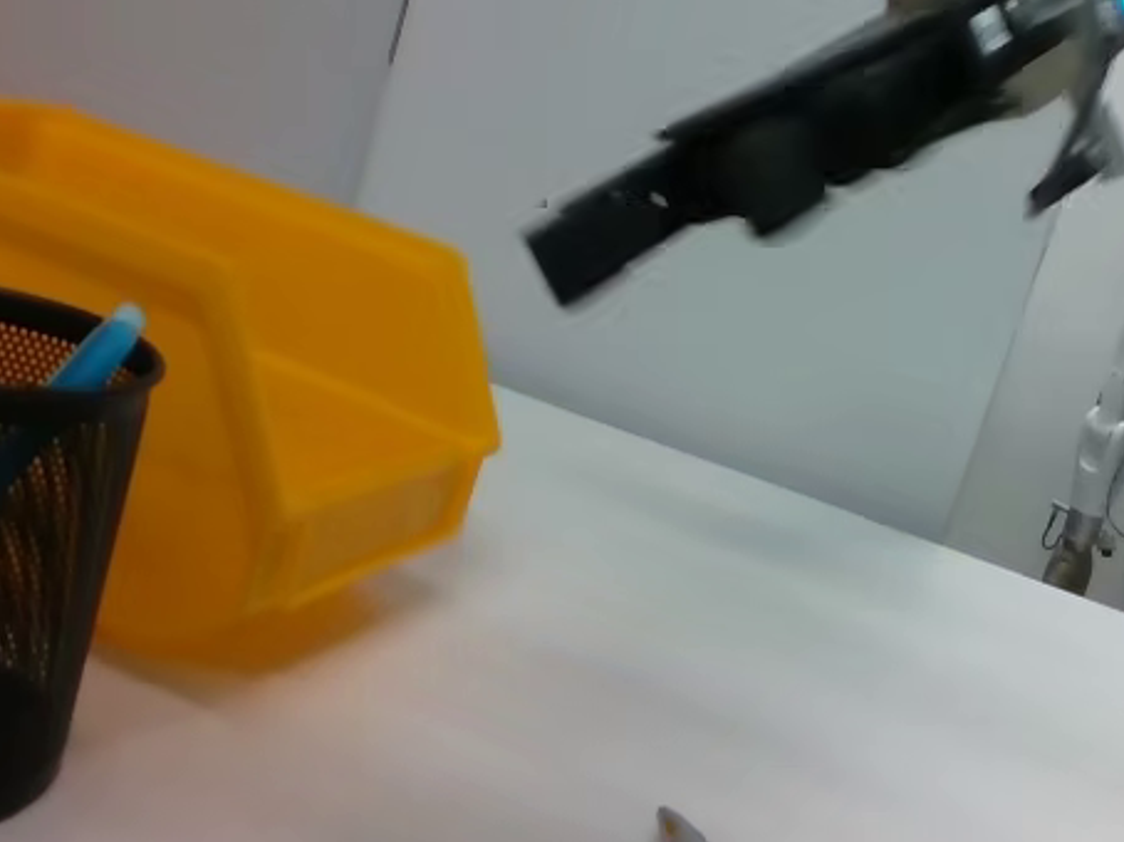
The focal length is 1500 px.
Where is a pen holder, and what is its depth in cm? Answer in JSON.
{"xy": [21, 464], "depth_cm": 31.8}
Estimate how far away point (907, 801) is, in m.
0.495
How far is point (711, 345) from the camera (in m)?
0.897
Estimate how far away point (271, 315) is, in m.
0.547
